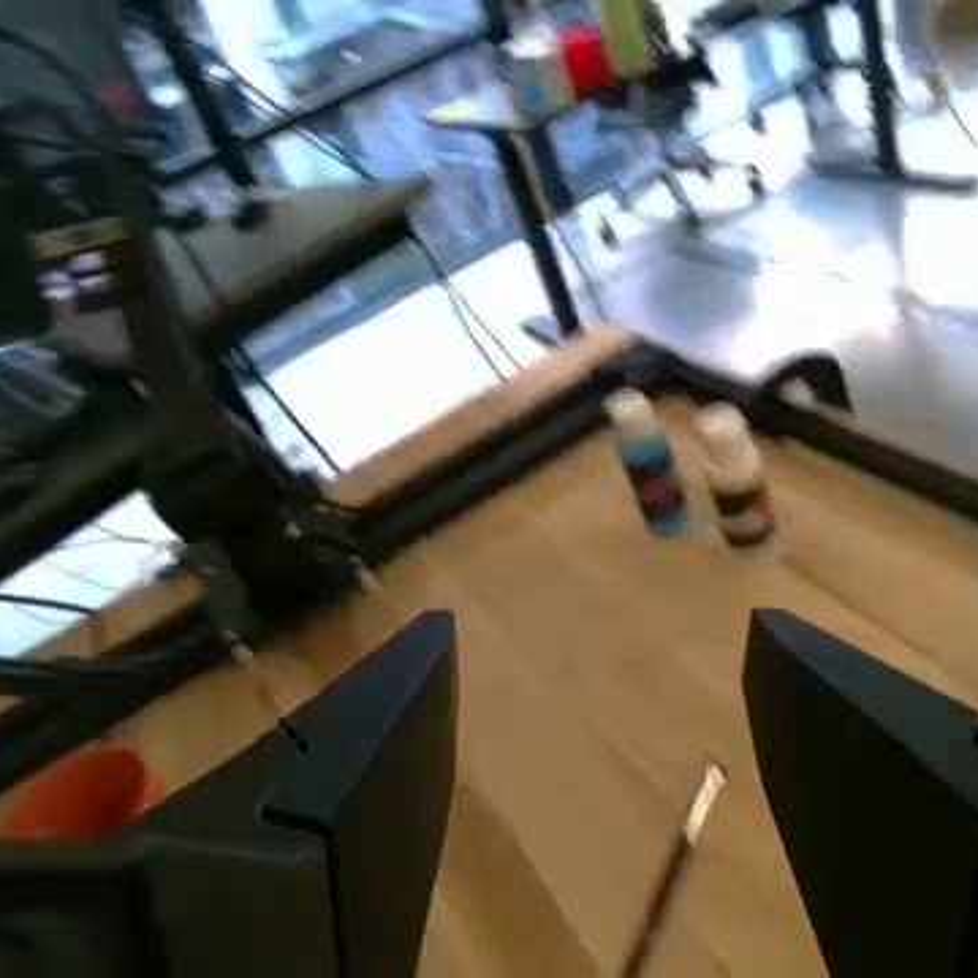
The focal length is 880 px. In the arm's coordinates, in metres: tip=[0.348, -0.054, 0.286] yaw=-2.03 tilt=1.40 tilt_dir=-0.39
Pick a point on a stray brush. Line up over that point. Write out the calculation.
Stray brush: at (669, 878)
Going straight down, the gripper lands: below the picture
Error right in the picture ≈ -0.060 m
Error up in the picture ≈ 0.169 m
Picture right, in the arm's axes = (cos(yaw), sin(yaw)) = (cos(-2.03), sin(-2.03)) = (-0.443, -0.896)
Picture up, in the arm's axes = (-sin(yaw), cos(yaw)) = (0.896, -0.443)
Move = error right × picture right + error up × picture up = -0.060 × (-0.443, -0.896) + 0.169 × (0.896, -0.443) = (0.178, -0.021) m
New position = tip + move = (0.348, -0.054) + (0.178, -0.021) = (0.526, -0.075) m
Length of the move = √(0.178² + (-0.021)²) = 0.179 m
Lined up before the move (within 0.02 m)? 0.179 ≥ 0.02, so no
